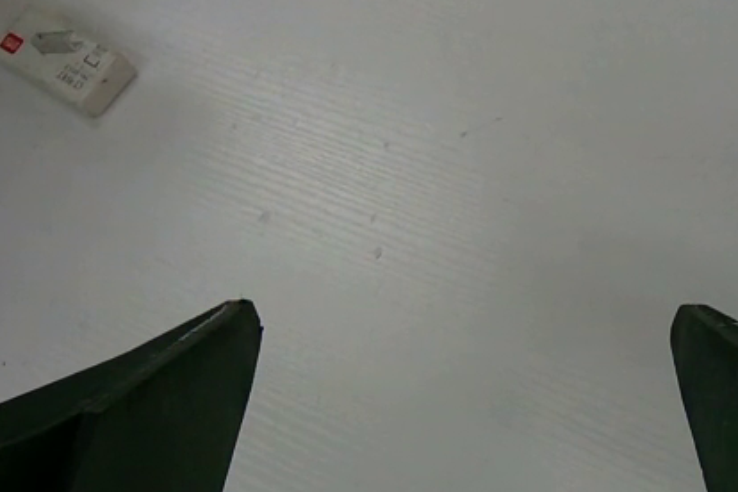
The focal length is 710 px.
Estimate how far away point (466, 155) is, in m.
0.32
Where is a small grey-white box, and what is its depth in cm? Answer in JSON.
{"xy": [41, 45], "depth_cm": 31.3}
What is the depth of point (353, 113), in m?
0.32
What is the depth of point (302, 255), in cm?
30.3
